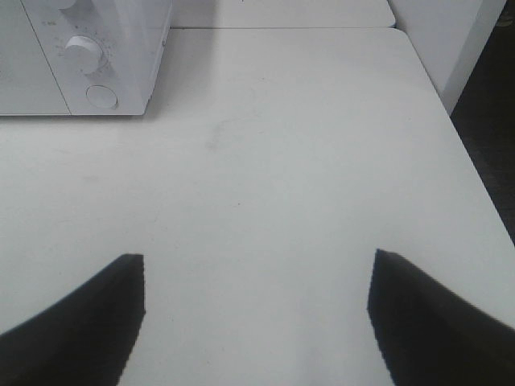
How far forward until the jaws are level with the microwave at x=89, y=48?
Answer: approx. 351 millimeters
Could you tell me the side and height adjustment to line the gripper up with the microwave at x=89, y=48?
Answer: 170 millimeters left, then 47 millimeters up
